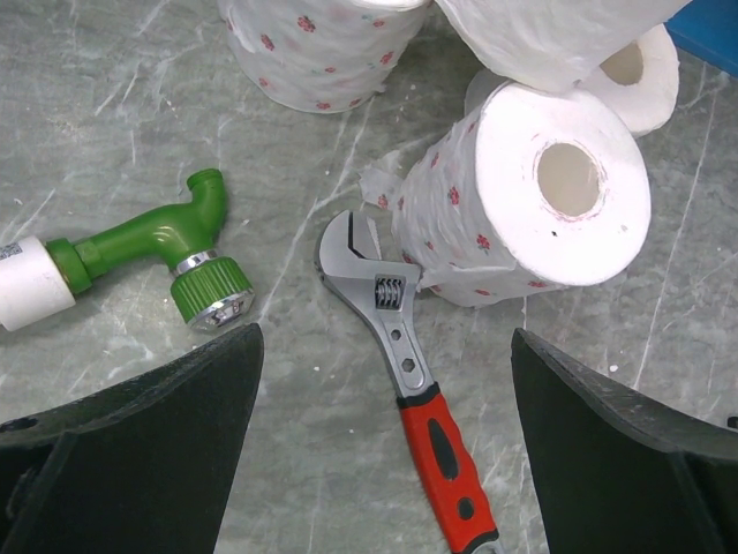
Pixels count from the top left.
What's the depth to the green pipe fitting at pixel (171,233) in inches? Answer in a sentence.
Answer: The green pipe fitting at pixel (171,233) is at a depth of 10.3 inches.
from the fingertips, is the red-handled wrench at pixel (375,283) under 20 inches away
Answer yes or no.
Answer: yes
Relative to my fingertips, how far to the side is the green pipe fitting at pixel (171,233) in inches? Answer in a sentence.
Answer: In the left-right direction, the green pipe fitting at pixel (171,233) is displaced from the claw by 4.7 inches left.
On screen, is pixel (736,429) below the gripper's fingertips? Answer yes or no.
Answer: Yes.
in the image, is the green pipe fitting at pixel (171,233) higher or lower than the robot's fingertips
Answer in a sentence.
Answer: In the image, the green pipe fitting at pixel (171,233) appears higher than the robot's fingertips.
